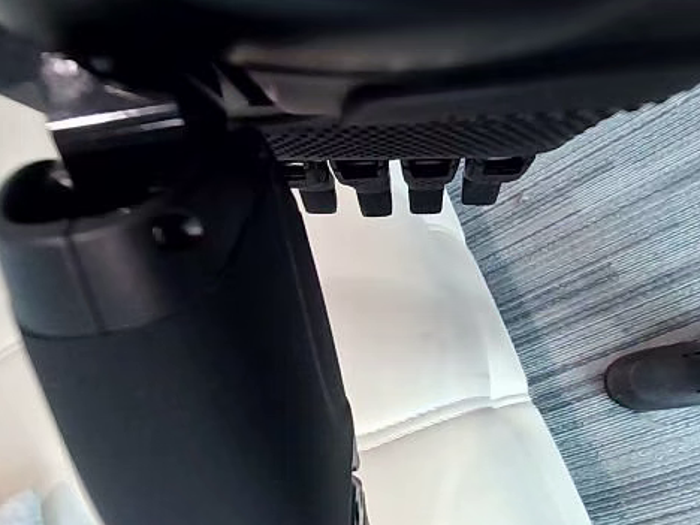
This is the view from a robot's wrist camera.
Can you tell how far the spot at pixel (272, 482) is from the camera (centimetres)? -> Approximately 6.1 cm.
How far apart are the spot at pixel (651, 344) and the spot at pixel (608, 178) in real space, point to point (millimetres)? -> Approximately 212 mm.
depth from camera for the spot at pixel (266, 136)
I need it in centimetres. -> Approximately 6.5 cm.
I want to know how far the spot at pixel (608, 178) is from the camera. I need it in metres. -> Approximately 0.559 m.
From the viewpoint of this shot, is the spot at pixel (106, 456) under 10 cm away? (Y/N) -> Y.
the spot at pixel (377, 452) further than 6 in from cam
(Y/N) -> Y.
